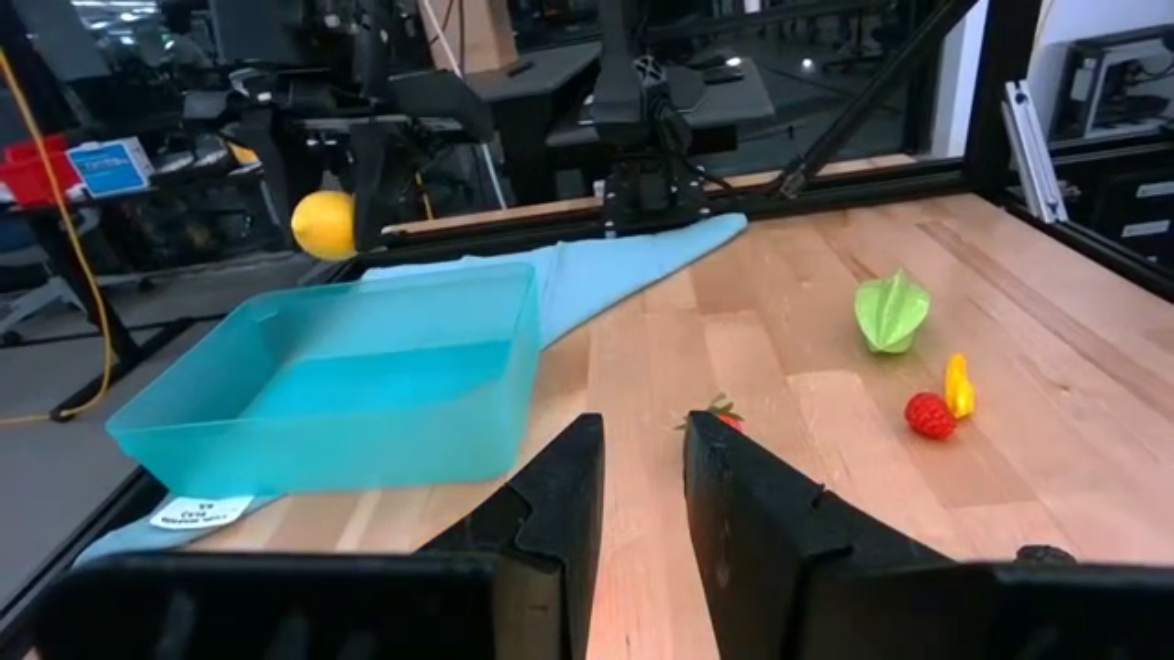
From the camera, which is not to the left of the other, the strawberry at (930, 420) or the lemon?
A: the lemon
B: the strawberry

B

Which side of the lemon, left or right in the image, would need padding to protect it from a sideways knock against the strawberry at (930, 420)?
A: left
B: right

B

